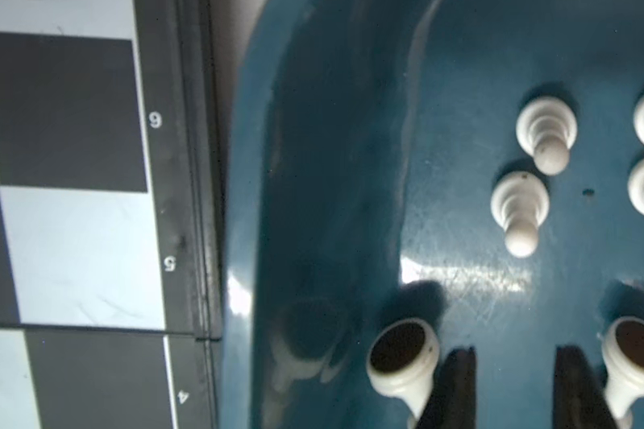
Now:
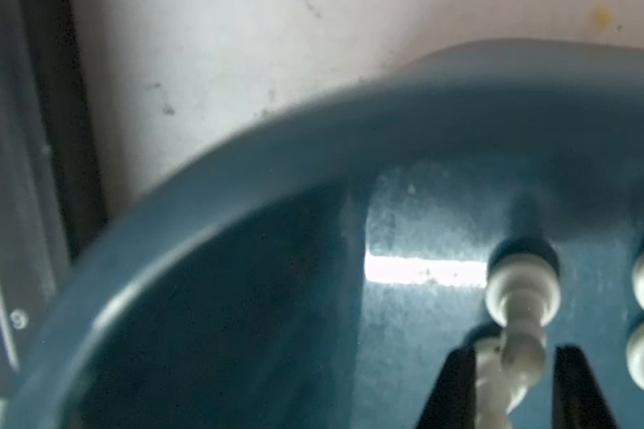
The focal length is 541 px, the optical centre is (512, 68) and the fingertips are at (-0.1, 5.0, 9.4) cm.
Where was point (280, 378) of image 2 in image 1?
[352, 179]
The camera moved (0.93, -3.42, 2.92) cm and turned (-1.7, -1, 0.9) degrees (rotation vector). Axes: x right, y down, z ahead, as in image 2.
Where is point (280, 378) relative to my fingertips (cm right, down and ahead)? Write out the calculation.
Match in image 1: (352, 179)
Lens distortion: small
Without the rotation = (352, 179) rotated by (1.7, 1, -0.9) degrees = (365, 164)
Parallax in y = 164 - 378 = -214 px
Pixels from centre = 164 - 68 = 96 px
Depth = (focal length × move down - pixels from centre × move ahead) / parallax = (541 × (-3.42) - 96 × 2.92) / (-214) = (-1850.22 - 280.32) / (-214) = -2130.54 / (-214) = 10.0 cm
Right of the camera ≈ -4.3 cm
Down from the camera ≈ 5.3 cm
Offset = (right, down, depth) - fingertips = (-4.3, 5.3, 10.0) - (-0.1, 5.0, 9.4) = (-4.2, 0.3, 0.6) cm
Would closing now pinch that exact spot? maybe
